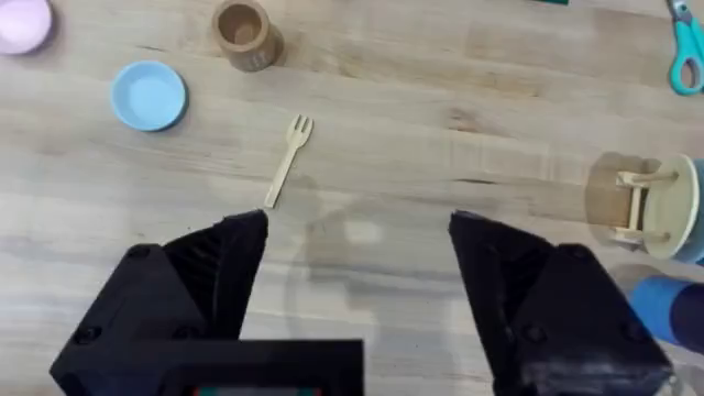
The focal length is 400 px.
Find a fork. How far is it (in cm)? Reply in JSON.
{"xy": [299, 131], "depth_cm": 46.4}
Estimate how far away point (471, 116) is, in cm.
48.5
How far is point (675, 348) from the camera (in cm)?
48.6
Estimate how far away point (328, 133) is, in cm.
47.0
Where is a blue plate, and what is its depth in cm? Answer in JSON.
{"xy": [147, 95], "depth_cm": 45.3}
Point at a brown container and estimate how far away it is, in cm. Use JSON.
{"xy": [245, 32], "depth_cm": 45.1}
